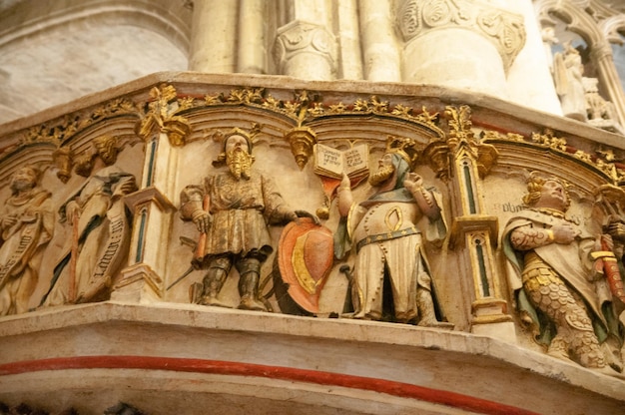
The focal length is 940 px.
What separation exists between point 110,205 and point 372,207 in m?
1.42

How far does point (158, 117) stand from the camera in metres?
5.11

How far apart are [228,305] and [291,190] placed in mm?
810

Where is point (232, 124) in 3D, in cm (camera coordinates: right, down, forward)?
(-44, -46, 523)

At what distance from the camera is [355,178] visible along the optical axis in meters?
4.96

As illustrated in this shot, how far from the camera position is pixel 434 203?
4.70 meters

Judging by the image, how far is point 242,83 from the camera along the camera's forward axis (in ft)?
17.3

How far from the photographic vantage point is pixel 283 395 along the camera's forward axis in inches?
161

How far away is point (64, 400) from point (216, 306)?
834mm

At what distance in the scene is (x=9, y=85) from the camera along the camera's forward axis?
11.5m

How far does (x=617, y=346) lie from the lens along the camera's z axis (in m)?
4.34

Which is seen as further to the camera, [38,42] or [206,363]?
[38,42]

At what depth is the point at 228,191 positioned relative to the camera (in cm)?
488

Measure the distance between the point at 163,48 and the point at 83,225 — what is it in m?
6.56

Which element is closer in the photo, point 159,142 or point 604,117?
point 159,142

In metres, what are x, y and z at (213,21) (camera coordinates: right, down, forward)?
(-0.84, -1.58, 8.02)

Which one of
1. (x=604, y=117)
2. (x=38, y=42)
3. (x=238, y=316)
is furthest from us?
(x=38, y=42)

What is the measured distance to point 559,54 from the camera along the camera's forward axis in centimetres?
950

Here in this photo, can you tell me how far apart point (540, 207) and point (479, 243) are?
47 cm

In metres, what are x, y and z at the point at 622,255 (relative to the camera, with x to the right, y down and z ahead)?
(1.53, 0.24, 4.68)

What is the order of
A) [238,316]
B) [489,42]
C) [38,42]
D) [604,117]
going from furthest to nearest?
[38,42] → [604,117] → [489,42] → [238,316]

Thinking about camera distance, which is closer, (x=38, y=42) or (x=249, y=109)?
(x=249, y=109)

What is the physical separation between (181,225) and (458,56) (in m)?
2.92
